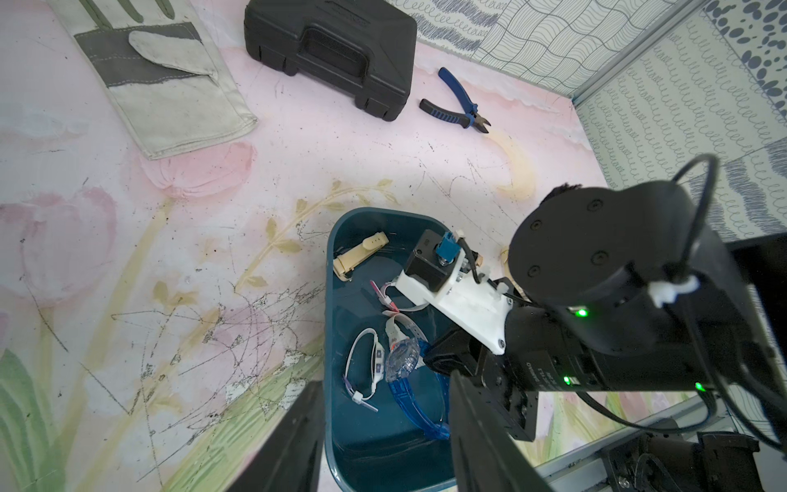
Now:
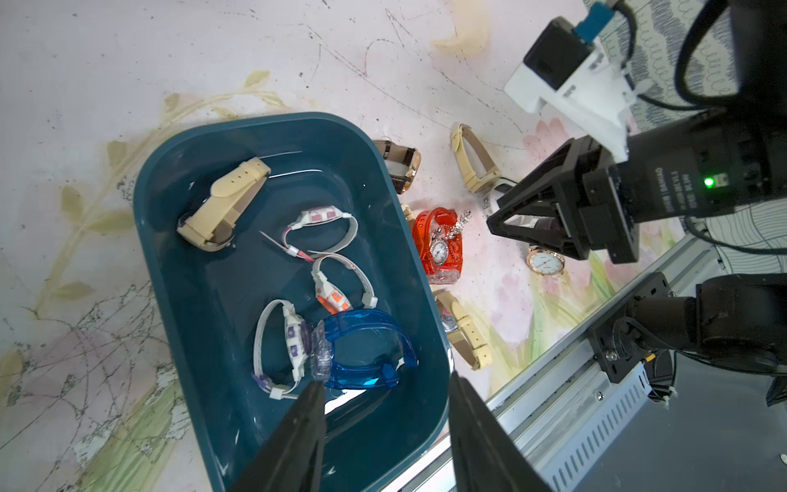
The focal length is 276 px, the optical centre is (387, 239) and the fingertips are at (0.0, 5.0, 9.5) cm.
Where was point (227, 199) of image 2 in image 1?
[366, 251]
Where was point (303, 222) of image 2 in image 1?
[399, 282]
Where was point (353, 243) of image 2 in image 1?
[421, 310]
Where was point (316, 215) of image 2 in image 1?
[409, 280]
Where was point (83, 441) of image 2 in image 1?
[232, 385]
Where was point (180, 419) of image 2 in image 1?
[290, 395]
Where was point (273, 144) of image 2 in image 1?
[391, 226]
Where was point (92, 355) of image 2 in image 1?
[254, 326]
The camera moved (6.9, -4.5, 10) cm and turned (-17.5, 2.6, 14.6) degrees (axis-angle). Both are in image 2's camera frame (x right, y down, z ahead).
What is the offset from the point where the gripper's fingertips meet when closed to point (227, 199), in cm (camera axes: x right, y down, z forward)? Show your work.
In image 1: (366, 251)
Lens distortion: small
With the camera's turn undone = (366, 251) rotated by (17.5, -2.6, -14.6) degrees = (345, 173)
Parallax in x = 345 - 227 = 118 px
Pixels from centre = 345 - 387 = -42 px
Depth = (focal length * move right - pixels from centre * move ahead) / parallax = (276 * 6.9 - (-42) * 10) / 118 = (1904.4 - (-420)) / 118 = 2324.4 / 118 = 19.7 cm
Right of the camera: about -11.5 cm
Down from the camera: about -2.7 cm
From the fingertips = (right, down, depth) - fingertips = (-11.5, -2.7, 19.7) - (0.0, 5.0, 9.5) = (-11.5, -7.7, 10.2) cm
Is that point where the fingertips would close? no
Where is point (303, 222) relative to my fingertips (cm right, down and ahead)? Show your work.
In image 1: (399, 282)
Lens distortion: small
With the camera's turn undone = (399, 282) rotated by (17.5, -2.6, -14.6) degrees = (386, 195)
Parallax in x = 386 - 303 = 83 px
Pixels from centre = 386 - 387 = -1 px
Depth = (focal length * move right - pixels from centre * move ahead) / parallax = (276 * 6.9 - (-1) * 10) / 83 = (1904.4 - (-10)) / 83 = 1914.4 / 83 = 23.1 cm
Right of the camera = (x - centre x) * depth / focal length = (303 - 387) * 23.1 / 276 = -7.0 cm
Down from the camera = (y - centre y) * depth / focal length = (222 - 239) * 23.1 / 276 = -1.4 cm
From the fingertips = (right, down, depth) - fingertips = (-7.0, -1.4, 23.1) - (0.0, 5.0, 9.5) = (-7.0, -6.4, 13.6) cm
Is that point where the fingertips would close? no
